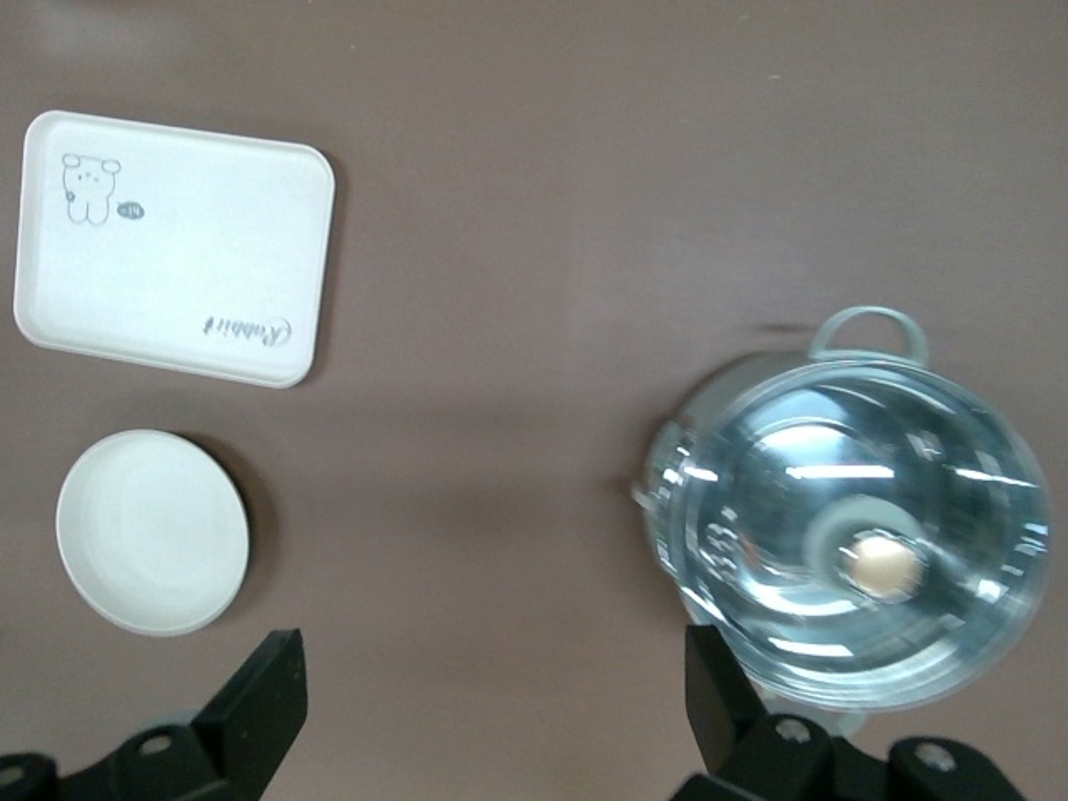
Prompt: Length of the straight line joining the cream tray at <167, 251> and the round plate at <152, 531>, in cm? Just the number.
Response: 27.0

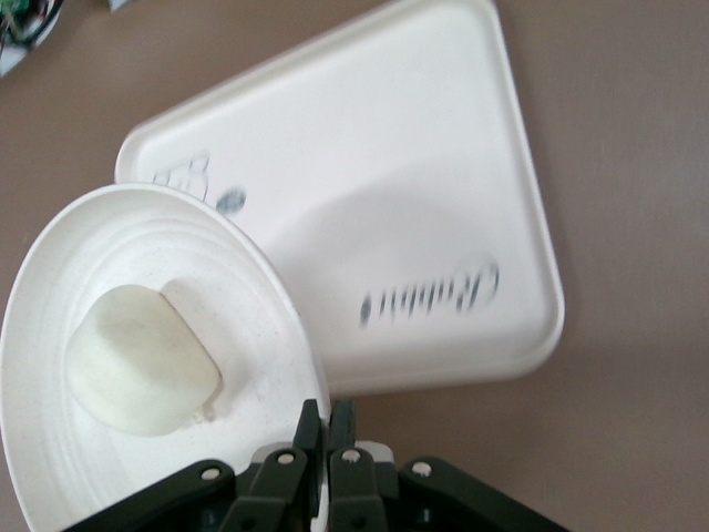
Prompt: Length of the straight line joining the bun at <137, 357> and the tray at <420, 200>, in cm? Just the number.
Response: 16.2

